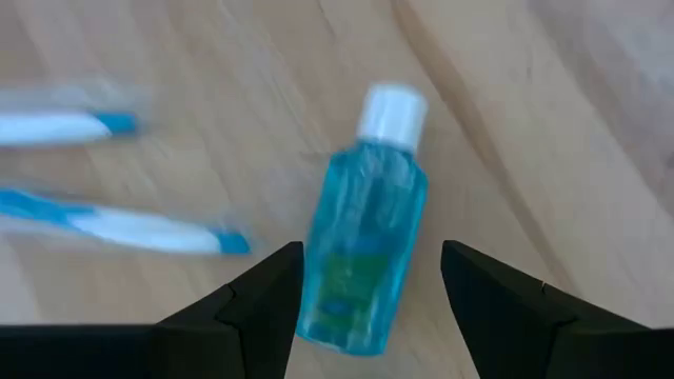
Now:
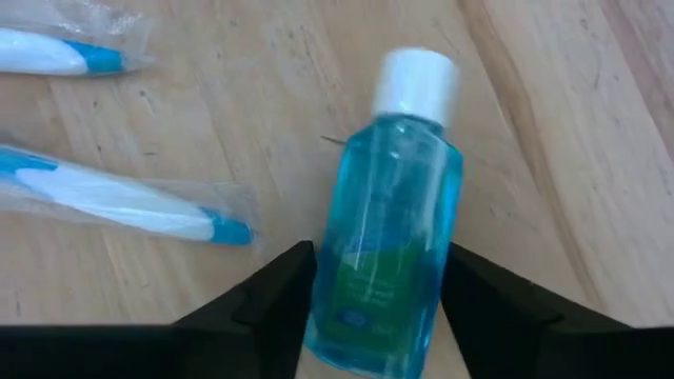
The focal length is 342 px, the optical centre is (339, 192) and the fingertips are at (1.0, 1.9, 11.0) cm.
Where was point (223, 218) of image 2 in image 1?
[225, 233]
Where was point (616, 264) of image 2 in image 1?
[576, 243]
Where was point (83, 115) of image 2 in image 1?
[112, 167]
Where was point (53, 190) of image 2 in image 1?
[96, 228]
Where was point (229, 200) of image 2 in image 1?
[227, 218]
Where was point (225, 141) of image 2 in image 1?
[221, 170]
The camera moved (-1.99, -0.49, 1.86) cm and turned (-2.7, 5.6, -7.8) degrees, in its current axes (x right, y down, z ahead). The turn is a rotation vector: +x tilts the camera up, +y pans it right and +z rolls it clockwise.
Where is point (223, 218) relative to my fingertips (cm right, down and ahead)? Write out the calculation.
Same point in image 1: (225, 233)
Lens distortion: small
Without the rotation = (225, 233) rotated by (2.7, -5.6, 7.8) degrees = (183, 199)
Shift in x = 183 - 223 = -40 px
Pixels from centre = 183 - 339 = -156 px
Depth = (focal length × move right - pixels from centre × move ahead) / shift = (342 × (-1.99) - (-156) × 1.86) / (-40) = (-680.58 - (-290.16)) / (-40) = -390.42 / (-40) = 9.8 cm
Right of the camera = (x - centre x) × depth / focal length = (223 - 339) × 9.8 / 342 = -3.3 cm
Down from the camera = (y - centre y) × depth / focal length = (218 - 192) × 9.8 / 342 = 0.7 cm
From the fingertips = (right, down, depth) - fingertips = (-3.3, 0.7, 9.8) - (1.0, 1.9, 11.0) = (-4.3, -1.2, -1.2) cm
Would the fingertips close on that exact spot? maybe
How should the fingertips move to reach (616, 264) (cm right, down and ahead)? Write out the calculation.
Same point in image 1: (576, 243)
Lens distortion: small
Without the rotation = (576, 243) rotated by (2.7, -5.6, 7.8) degrees = (521, 252)
Shift in x = 521 - 616 = -95 px
Pixels from centre = 521 - 339 = 182 px
Depth = (focal length × move right - pixels from centre × move ahead) / shift = (342 × (-1.99) - 182 × 1.86) / (-95) = (-680.58 - 338.52) / (-95) = -1019.1 / (-95) = 10.7 cm
Right of the camera = (x - centre x) × depth / focal length = (616 - 339) × 10.7 / 342 = 8.7 cm
Down from the camera = (y - centre y) × depth / focal length = (264 - 192) × 10.7 / 342 = 2.3 cm
From the fingertips = (right, down, depth) - fingertips = (8.7, 2.3, 10.7) - (1.0, 1.9, 11.0) = (7.7, 0.4, -0.3) cm
Would the fingertips close on that exact spot? no
